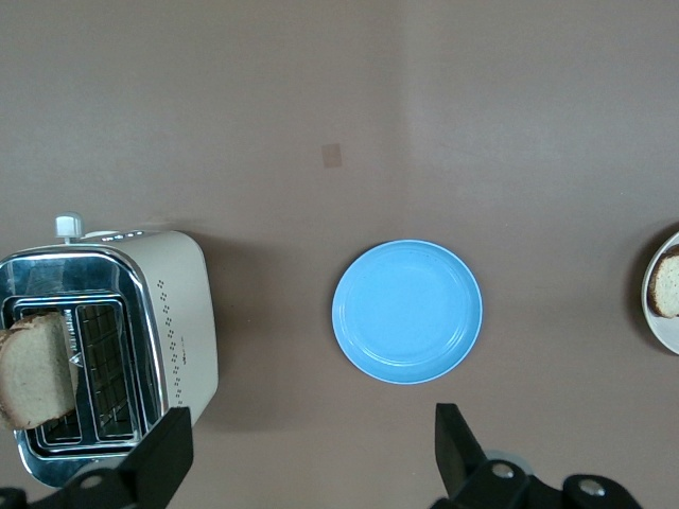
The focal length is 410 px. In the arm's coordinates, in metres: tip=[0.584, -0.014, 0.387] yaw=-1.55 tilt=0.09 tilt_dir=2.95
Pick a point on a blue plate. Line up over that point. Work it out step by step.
Blue plate: pixel (406, 304)
Going straight down, the gripper lands at: (340, 254)
Error right in the picture ≈ 0.088 m
Error up in the picture ≈ -0.070 m
Picture right, in the arm's axes = (cos(yaw), sin(yaw)) = (cos(-1.55), sin(-1.55)) = (0.021, -1.000)
Picture up, in the arm's axes = (-sin(yaw), cos(yaw)) = (1.000, 0.021)
Move = error right × picture right + error up × picture up = 0.088 × (0.021, -1.000) + (-0.070) × (1.000, 0.021) = (-0.068, -0.089) m
Goal = tip + move = (0.584, -0.014) + (-0.068, -0.089) = (0.516, -0.103) m
Length of the move = √((-0.068)² + (-0.089)²) = 0.112 m
Lined up to begin with (within 0.02 m)? 0.112 ≥ 0.02, so no
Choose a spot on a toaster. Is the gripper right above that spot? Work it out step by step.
Toaster: pixel (128, 292)
Going straight down, the gripper lands at: (340, 254)
Error right in the picture ≈ -0.191 m
Error up in the picture ≈ -0.002 m
Picture right, in the arm's axes = (cos(yaw), sin(yaw)) = (cos(-1.55), sin(-1.55)) = (0.021, -1.000)
Picture up, in the arm's axes = (-sin(yaw), cos(yaw)) = (1.000, 0.021)
Move = error right × picture right + error up × picture up = -0.191 × (0.021, -1.000) + (-0.002) × (1.000, 0.021) = (-0.006, 0.191) m
Goal = tip + move = (0.584, -0.014) + (-0.006, 0.191) = (0.578, 0.177) m
Length of the move = √((-0.006)² + 0.191²) = 0.191 m
Lined up (within 0.02 m)? 0.191 ≥ 0.02, so no
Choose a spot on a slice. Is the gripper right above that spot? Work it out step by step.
Slice: pixel (36, 389)
Going straight down, the gripper lands at: (340, 254)
Error right in the picture ≈ -0.277 m
Error up in the picture ≈ -0.088 m
Picture right, in the arm's axes = (cos(yaw), sin(yaw)) = (cos(-1.55), sin(-1.55)) = (0.021, -1.000)
Picture up, in the arm's axes = (-sin(yaw), cos(yaw)) = (1.000, 0.021)
Move = error right × picture right + error up × picture up = -0.277 × (0.021, -1.000) + (-0.088) × (1.000, 0.021) = (-0.094, 0.275) m
Goal = tip + move = (0.584, -0.014) + (-0.094, 0.275) = (0.490, 0.261) m
Length of the move = √((-0.094)² + 0.275²) = 0.291 m
Lined up (within 0.02 m)? 0.291 ≥ 0.02, so no
